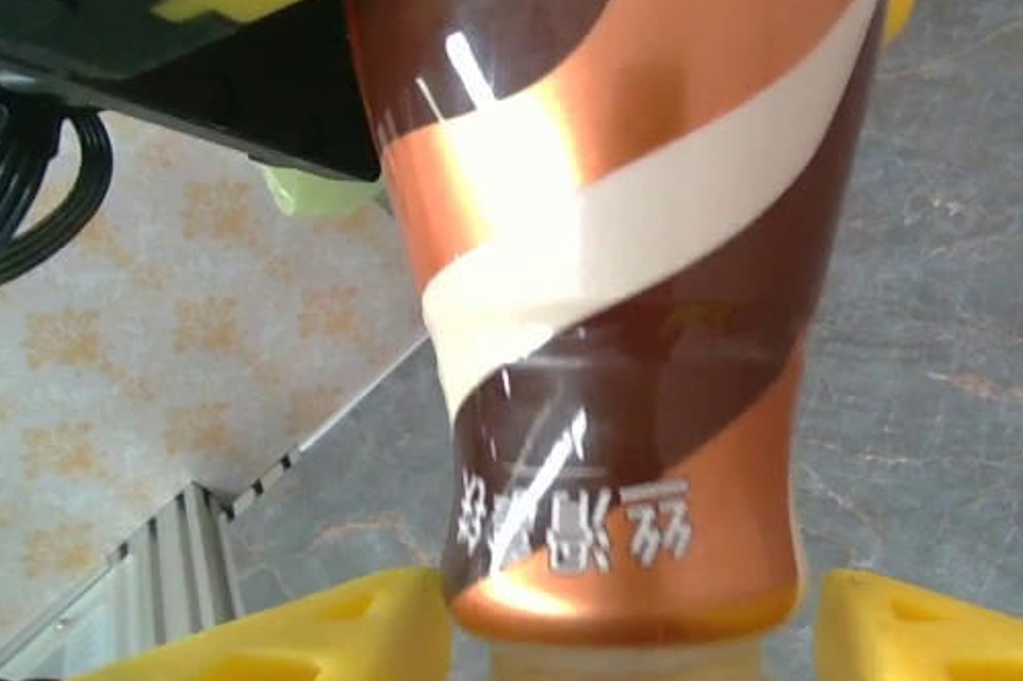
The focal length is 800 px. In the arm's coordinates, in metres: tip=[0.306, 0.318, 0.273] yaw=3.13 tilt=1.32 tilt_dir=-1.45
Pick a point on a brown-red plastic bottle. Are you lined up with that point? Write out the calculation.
Brown-red plastic bottle: pixel (626, 232)
Spot straight below the gripper: (636, 608)
Error right in the image ≈ 0.022 m
Error up in the image ≈ 0.009 m
Image right, in the arm's axes = (cos(yaw), sin(yaw)) = (cos(3.13), sin(3.13)) = (-1.000, 0.012)
Image up, in the arm's axes = (-sin(yaw), cos(yaw)) = (-0.012, -1.000)
Move = error right × image right + error up × image up = 0.022 × (-1.000, 0.012) + 0.009 × (-0.012, -1.000) = (-0.022, -0.009) m
Goal = tip + move = (0.306, 0.318) + (-0.022, -0.009) = (0.284, 0.309) m
Distance to move = √((-0.022)² + (-0.009)²) = 0.024 m
Lined up (within 0.02 m)? 0.024 ≥ 0.02, so no
